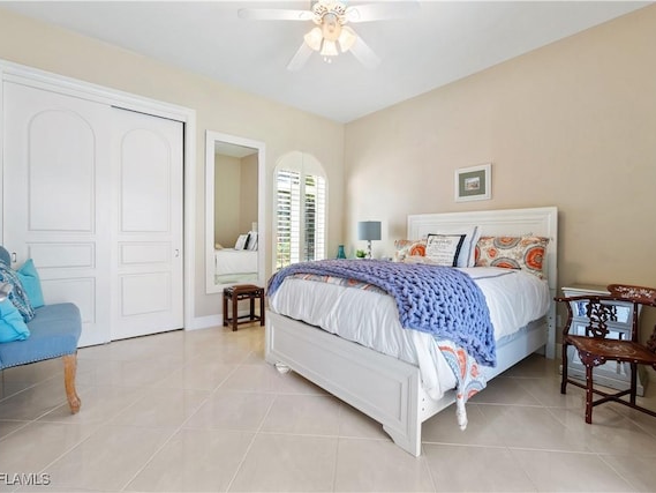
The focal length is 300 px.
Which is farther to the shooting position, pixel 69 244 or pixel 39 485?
pixel 69 244

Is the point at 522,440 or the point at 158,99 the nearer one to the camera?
the point at 522,440

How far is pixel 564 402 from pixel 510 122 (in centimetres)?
246

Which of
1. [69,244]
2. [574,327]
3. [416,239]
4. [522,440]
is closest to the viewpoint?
[522,440]

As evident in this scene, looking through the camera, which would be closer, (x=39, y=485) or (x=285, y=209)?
(x=39, y=485)

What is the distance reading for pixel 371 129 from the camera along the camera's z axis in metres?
4.30

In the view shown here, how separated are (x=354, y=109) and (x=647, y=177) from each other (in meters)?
3.15

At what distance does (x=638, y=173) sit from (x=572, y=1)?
53.8 inches

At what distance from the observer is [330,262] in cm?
238

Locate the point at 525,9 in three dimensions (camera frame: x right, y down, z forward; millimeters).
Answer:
(1508, -1803, 2219)

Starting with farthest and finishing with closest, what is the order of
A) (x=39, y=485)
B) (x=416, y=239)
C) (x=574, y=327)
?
1. (x=416, y=239)
2. (x=574, y=327)
3. (x=39, y=485)

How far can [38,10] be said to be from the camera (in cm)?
247

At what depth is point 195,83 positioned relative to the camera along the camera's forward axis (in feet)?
11.0

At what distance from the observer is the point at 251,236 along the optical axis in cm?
383

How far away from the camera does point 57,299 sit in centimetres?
272

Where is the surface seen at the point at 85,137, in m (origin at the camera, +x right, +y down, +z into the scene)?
(-2.19, -0.98, 2.79)

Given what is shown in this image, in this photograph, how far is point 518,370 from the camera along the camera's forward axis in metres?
2.39

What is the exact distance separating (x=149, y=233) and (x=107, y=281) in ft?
1.89

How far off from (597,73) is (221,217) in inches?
151

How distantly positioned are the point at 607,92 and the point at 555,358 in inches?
88.1

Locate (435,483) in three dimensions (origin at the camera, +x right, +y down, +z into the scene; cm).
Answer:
(46, 101, 125)

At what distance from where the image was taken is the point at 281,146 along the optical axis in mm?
4023

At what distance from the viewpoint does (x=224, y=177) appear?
361cm
